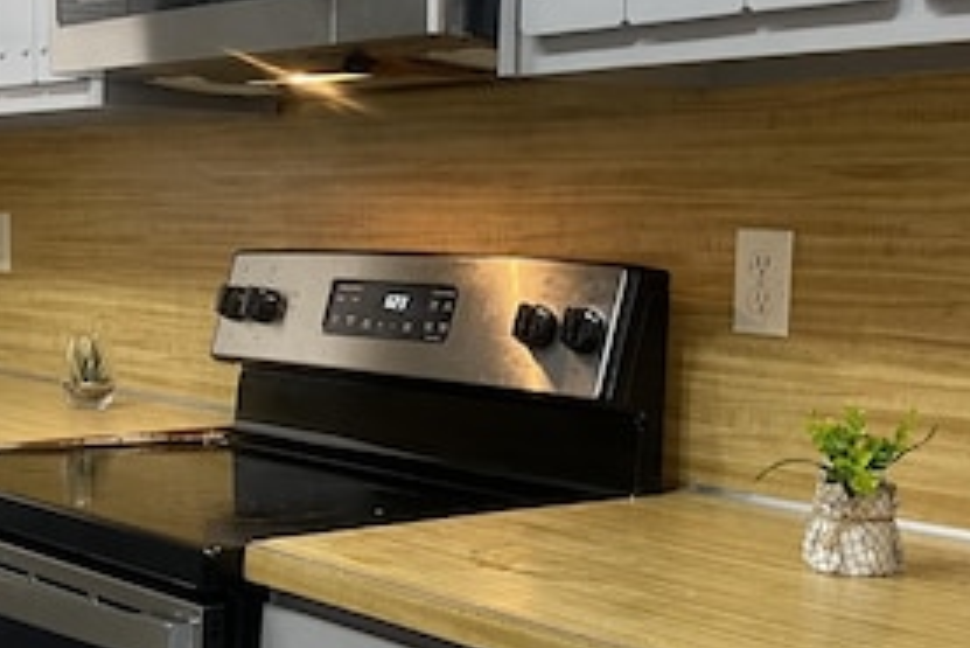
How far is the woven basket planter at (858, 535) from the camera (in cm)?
148.3
